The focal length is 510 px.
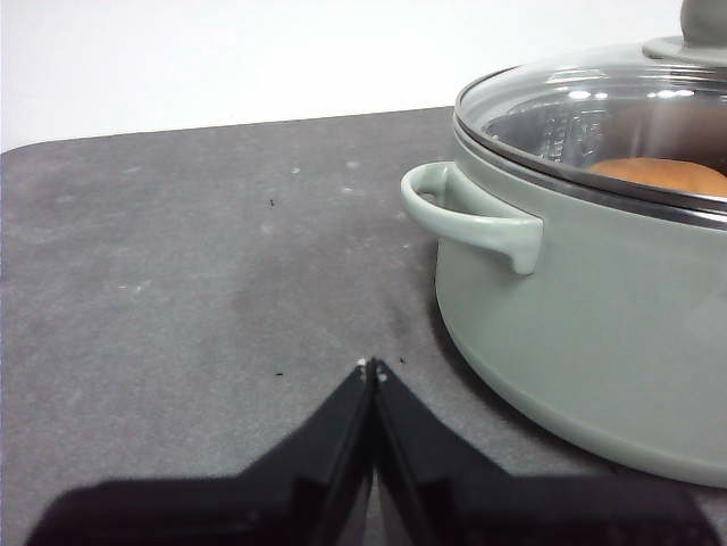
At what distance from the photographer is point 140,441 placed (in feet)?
0.868

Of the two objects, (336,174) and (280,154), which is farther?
(280,154)

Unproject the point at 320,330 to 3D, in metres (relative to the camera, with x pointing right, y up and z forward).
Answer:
(-0.033, -0.037, 0.336)

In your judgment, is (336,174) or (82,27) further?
(82,27)

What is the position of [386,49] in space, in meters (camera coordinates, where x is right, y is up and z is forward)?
(0.021, 0.316, 0.729)

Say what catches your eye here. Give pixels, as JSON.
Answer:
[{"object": "orange-brown potato", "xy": [666, 176]}]

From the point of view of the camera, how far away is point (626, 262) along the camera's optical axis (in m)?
0.179

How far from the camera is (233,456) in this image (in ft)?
0.837

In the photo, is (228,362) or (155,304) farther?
(155,304)

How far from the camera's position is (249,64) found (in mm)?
702

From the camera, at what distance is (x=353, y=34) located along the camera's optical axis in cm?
71.0

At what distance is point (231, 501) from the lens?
0.177 feet

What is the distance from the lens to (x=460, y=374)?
296 mm

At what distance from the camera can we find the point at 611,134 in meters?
0.339

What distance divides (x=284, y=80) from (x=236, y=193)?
0.890 feet

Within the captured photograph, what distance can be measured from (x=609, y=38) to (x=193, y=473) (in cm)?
82.8

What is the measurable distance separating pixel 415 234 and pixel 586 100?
6.55 inches

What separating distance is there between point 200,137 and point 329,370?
49.5 centimetres
